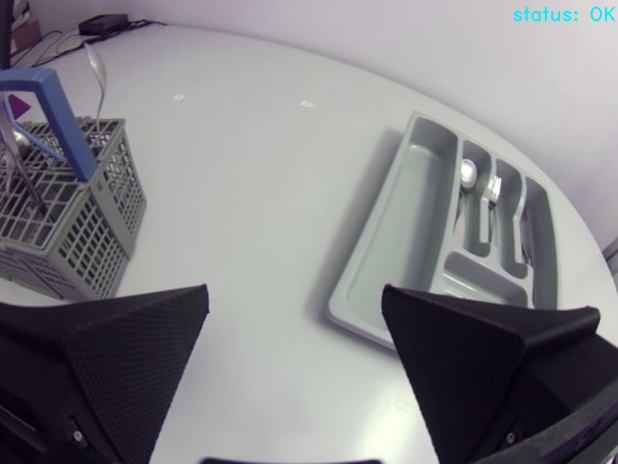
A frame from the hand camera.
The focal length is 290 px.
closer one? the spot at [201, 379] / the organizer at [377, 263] spot at [201, 379]
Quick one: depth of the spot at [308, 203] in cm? 35.0
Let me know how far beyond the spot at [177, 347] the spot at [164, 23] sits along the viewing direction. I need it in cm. 66.9
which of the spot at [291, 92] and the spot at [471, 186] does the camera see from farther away spot at [291, 92]
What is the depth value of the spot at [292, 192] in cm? 35.5
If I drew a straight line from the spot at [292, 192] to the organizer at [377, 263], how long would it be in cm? 13.3
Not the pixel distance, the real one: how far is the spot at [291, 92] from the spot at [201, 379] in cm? 49.1
